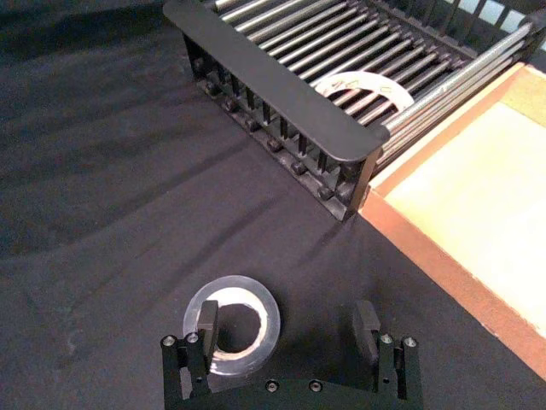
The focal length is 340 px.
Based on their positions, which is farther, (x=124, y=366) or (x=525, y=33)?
(x=525, y=33)

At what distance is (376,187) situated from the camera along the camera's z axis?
237 mm

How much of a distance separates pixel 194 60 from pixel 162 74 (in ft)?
0.168

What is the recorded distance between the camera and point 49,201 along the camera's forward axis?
0.924ft

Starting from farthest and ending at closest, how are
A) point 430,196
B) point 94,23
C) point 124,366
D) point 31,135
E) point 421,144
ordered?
point 94,23, point 31,135, point 430,196, point 421,144, point 124,366

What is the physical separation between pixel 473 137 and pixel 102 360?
343 millimetres

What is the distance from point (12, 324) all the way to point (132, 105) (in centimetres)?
21.5

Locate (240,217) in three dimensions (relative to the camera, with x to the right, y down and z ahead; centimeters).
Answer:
(-2.8, 0.6, 26.7)

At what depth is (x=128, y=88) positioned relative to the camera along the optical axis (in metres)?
0.349

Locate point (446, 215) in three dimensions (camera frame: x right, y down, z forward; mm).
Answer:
(134, 4, 261)

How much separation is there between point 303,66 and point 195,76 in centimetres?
11.1

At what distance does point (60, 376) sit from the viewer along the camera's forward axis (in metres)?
0.214

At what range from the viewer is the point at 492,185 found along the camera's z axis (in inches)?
10.75

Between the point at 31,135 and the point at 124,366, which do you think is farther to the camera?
the point at 31,135

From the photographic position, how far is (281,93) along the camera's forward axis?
0.700ft

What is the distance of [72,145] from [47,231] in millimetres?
89

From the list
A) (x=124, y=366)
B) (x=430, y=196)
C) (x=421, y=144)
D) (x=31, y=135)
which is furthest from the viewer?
(x=31, y=135)

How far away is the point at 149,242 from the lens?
0.259m

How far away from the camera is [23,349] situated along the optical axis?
223mm

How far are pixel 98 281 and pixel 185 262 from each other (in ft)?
0.211

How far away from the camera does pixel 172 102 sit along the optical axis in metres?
0.336

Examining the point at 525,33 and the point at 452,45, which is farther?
the point at 452,45

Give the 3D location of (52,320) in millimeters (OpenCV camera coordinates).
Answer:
(-155, 77, 231)
